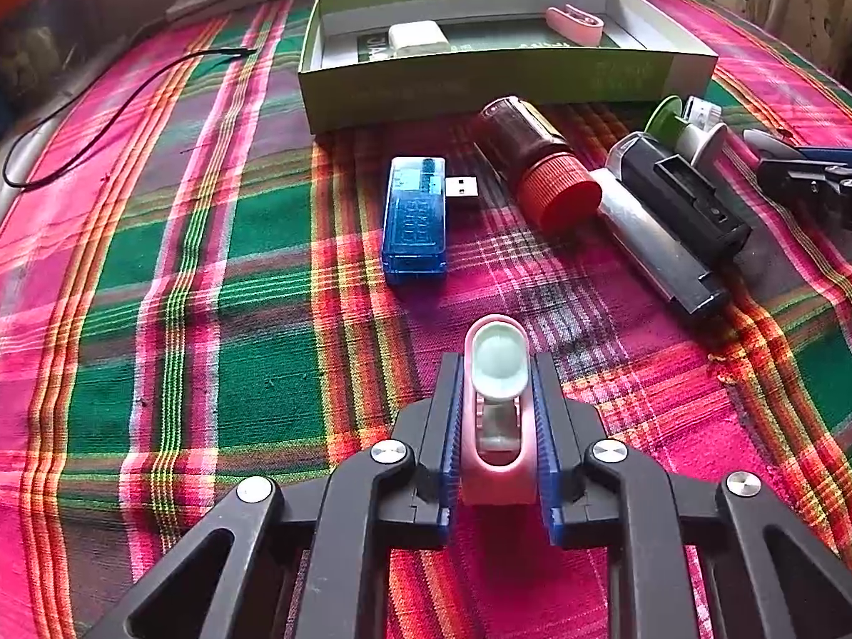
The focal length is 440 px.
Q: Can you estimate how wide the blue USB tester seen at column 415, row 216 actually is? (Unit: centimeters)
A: Approximately 2.2 cm.
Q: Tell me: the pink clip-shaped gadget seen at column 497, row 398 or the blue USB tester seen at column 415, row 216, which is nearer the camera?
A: The pink clip-shaped gadget.
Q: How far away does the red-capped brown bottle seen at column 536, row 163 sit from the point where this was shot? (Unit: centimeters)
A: Approximately 15.6 cm.
